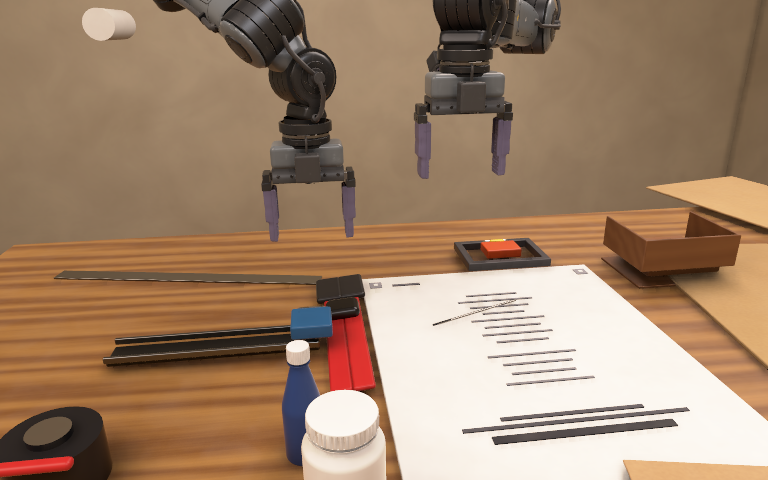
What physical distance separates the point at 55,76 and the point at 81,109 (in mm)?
190

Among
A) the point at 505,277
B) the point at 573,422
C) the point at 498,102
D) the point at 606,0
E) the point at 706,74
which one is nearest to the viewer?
the point at 573,422

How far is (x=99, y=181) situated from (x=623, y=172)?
302.0 cm

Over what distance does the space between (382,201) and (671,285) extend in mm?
2344

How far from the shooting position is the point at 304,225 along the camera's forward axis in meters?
3.262

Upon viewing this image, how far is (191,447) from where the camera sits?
64.1 cm

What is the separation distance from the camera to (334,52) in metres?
2.949

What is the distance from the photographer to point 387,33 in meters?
2.949

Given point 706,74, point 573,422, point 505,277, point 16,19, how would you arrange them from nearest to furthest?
1. point 573,422
2. point 505,277
3. point 16,19
4. point 706,74

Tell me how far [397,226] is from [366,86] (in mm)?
1872

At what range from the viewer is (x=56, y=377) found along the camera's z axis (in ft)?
2.543

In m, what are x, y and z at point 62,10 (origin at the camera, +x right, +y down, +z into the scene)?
(-1.564, -1.117, 2.722)

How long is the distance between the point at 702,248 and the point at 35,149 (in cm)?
311.5

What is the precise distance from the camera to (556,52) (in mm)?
3096

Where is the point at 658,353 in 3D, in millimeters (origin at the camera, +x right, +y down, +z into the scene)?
(390, 161, 795)

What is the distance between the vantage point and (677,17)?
3.113m

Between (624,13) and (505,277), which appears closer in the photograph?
(505,277)

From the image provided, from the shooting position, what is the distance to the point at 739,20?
10.379ft

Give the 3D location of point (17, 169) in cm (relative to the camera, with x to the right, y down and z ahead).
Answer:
(-193.4, -37.2, 295.2)

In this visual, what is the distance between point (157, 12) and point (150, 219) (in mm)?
1091

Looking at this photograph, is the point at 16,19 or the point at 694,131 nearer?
the point at 16,19

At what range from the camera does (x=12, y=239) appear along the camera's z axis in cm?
307.7

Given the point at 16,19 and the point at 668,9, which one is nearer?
the point at 16,19
